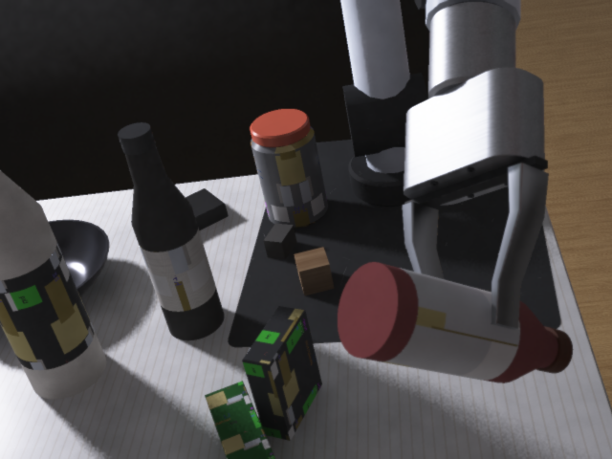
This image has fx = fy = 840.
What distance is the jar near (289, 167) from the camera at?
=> About 955 mm.
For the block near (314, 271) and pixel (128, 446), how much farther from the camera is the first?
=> About 117 mm.
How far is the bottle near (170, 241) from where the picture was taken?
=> About 804 mm.
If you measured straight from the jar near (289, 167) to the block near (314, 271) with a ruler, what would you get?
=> About 137 mm.
